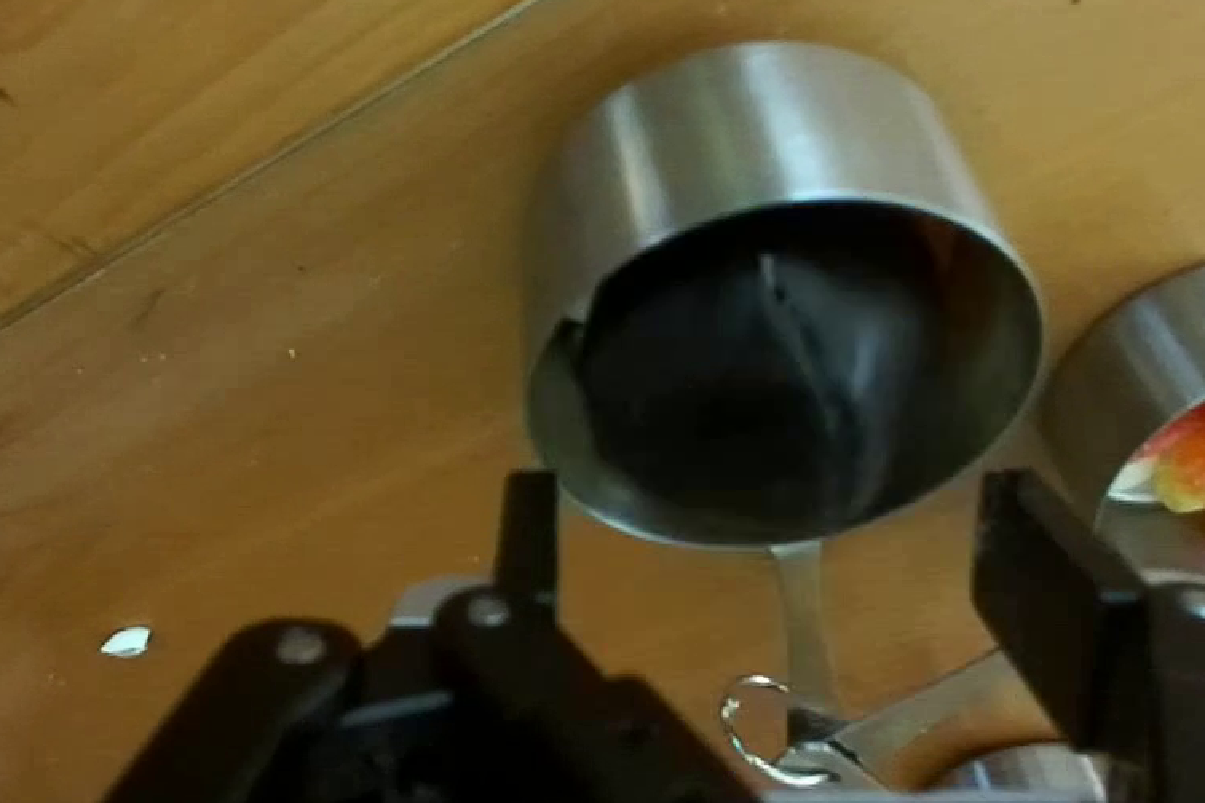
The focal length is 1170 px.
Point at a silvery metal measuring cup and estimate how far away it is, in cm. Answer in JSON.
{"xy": [766, 126], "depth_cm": 18.1}
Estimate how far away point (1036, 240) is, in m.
0.23
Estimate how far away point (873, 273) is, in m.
0.19
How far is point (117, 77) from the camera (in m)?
0.20
